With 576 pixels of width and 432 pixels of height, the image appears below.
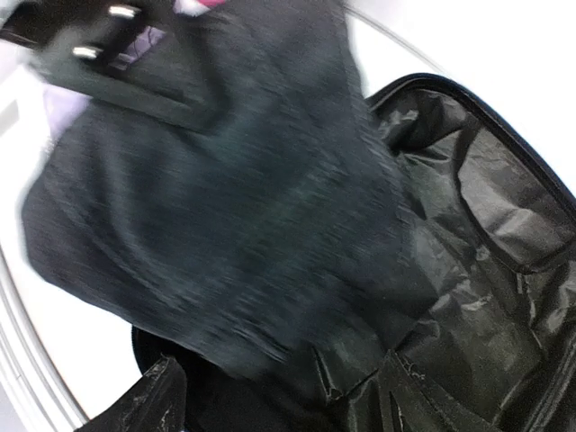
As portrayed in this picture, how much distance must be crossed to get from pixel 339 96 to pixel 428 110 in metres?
0.222

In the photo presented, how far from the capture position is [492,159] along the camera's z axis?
0.302 meters

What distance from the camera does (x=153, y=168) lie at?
12.7 centimetres

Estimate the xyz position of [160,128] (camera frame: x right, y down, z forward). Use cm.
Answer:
(-5.3, -3.9, 12.5)

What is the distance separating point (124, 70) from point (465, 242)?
375 millimetres

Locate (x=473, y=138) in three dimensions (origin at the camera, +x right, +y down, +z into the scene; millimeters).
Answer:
(225, -92, 307)

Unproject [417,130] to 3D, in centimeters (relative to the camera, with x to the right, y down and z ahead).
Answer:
(15.8, -10.1, 32.9)

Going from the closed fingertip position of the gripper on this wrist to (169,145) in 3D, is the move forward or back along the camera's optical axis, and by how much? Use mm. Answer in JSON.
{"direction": "forward", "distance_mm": 34}

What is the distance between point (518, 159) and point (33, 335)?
0.609 meters

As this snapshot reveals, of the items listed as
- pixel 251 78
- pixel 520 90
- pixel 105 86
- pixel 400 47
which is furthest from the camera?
pixel 400 47

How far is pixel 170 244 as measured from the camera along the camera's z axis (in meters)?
0.136

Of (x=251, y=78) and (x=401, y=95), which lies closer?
(x=251, y=78)

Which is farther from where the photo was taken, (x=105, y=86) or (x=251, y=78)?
(x=251, y=78)

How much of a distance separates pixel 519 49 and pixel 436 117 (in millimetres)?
228

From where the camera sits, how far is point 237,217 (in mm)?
147

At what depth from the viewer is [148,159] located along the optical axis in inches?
4.95

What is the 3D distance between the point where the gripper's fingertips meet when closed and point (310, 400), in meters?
0.209

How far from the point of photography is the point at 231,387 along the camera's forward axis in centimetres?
24.6

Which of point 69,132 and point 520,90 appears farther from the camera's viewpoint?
point 520,90

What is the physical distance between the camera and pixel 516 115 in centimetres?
40.9

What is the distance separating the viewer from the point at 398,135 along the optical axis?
0.994 ft

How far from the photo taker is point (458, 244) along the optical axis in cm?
32.4

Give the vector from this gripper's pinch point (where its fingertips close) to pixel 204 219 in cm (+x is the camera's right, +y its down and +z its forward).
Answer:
(-3.6, -5.0, 4.7)

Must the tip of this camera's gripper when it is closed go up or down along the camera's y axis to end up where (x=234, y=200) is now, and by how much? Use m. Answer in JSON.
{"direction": "up", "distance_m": 0.059}

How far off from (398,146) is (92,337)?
1.344 feet

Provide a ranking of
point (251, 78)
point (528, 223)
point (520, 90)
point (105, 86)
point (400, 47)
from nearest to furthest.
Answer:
point (105, 86) < point (251, 78) < point (528, 223) < point (520, 90) < point (400, 47)

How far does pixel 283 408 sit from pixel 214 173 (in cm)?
22.6
